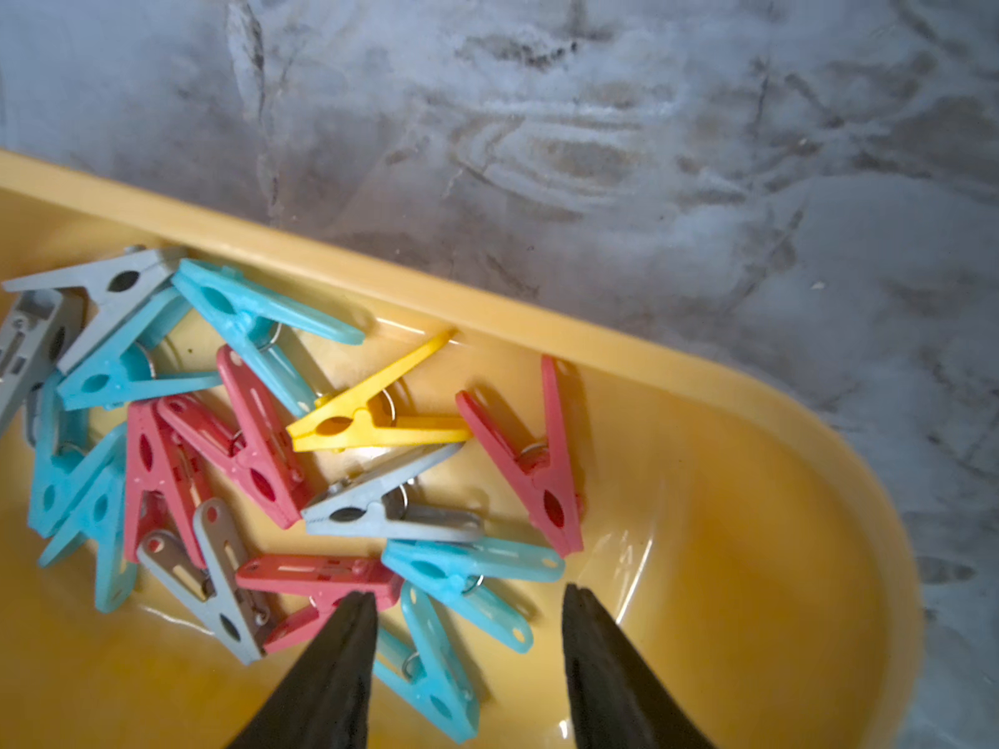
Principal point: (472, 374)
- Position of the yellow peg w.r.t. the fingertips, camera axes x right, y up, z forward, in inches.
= (-1.6, 1.4, 1.3)
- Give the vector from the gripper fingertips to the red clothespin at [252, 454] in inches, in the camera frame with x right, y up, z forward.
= (-2.7, 1.1, 1.3)
